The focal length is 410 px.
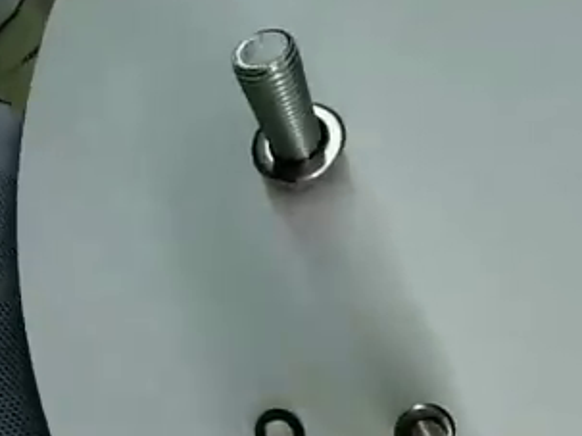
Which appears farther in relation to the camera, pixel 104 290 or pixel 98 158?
pixel 98 158

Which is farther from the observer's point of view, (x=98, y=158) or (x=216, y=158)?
(x=98, y=158)

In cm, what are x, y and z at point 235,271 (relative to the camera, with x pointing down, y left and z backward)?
(2.0, 2.2, -15.9)

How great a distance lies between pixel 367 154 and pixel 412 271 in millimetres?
52

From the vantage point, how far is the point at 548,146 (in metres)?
0.15

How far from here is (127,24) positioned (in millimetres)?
253

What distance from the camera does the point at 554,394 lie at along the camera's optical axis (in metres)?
0.11

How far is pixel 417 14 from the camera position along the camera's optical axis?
0.19m

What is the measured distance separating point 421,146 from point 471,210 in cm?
3.4

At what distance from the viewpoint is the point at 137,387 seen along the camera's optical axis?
0.15 metres

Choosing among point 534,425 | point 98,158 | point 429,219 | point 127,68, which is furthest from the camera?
point 127,68

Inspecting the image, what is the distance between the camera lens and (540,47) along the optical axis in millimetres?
172

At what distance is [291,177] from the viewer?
15.2 cm

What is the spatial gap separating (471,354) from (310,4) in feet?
0.65

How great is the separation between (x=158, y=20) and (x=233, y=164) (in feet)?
0.48

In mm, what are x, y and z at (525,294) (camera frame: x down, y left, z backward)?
(26, -85, -129)

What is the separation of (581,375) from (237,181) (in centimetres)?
15.8

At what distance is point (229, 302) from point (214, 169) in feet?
0.20

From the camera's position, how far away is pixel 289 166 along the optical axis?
0.15m

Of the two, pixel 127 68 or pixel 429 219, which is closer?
pixel 429 219

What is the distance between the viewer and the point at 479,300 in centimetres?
13.3

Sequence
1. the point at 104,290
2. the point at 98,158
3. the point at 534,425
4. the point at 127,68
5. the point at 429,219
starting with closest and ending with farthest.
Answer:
1. the point at 534,425
2. the point at 429,219
3. the point at 104,290
4. the point at 98,158
5. the point at 127,68

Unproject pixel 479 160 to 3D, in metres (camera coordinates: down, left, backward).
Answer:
(-0.026, -0.074, -0.153)
